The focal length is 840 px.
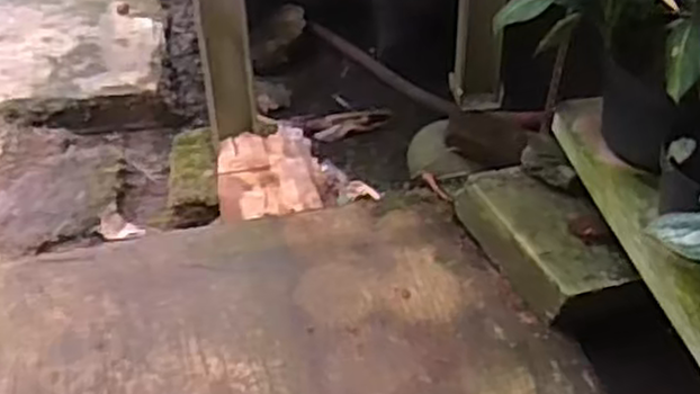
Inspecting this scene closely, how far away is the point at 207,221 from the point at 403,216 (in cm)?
30.3

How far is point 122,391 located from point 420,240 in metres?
0.46

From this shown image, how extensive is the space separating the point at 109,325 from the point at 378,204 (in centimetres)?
42.7

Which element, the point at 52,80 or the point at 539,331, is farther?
the point at 52,80

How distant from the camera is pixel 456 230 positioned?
4.158ft

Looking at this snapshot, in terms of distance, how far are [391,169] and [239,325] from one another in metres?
0.48

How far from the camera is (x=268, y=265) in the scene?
1198 mm

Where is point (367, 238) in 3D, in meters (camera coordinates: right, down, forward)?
(0.029, 0.061, 1.259)

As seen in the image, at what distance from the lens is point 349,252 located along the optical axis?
1.23 metres

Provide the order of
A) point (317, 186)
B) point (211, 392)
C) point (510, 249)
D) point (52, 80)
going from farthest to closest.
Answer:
point (52, 80) > point (317, 186) > point (510, 249) > point (211, 392)

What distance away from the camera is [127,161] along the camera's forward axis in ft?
4.86

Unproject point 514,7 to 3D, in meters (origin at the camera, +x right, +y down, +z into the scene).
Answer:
(0.205, -0.234, 1.019)

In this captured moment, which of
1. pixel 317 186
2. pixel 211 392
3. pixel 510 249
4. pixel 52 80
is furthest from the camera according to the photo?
pixel 52 80

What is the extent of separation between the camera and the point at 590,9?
3.596ft

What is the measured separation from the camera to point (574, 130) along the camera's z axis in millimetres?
1187

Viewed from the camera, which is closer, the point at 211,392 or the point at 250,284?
the point at 211,392

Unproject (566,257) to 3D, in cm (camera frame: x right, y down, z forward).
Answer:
(30.1, 8.4, 113.9)

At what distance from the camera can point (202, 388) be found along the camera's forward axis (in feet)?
3.47

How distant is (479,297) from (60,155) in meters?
0.75

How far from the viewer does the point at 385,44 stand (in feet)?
6.43

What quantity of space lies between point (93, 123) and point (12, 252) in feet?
1.04

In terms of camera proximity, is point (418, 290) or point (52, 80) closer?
point (418, 290)

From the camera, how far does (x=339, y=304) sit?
115.3cm
